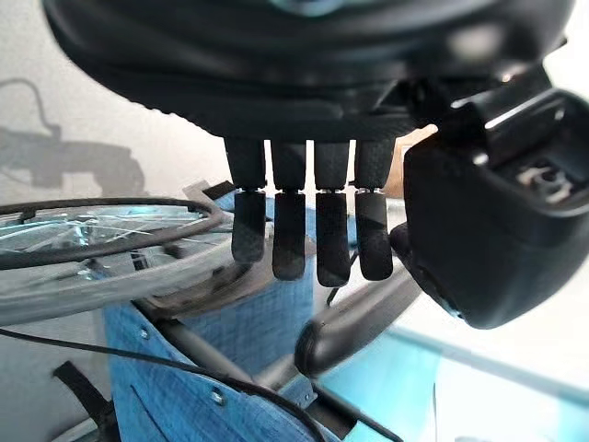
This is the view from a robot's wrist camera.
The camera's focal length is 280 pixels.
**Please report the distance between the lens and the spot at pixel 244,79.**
0.051 m

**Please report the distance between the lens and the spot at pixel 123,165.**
0.634 m

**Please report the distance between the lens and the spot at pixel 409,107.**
0.060 m

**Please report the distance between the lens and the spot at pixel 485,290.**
0.067 m

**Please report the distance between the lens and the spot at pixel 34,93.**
0.499 m

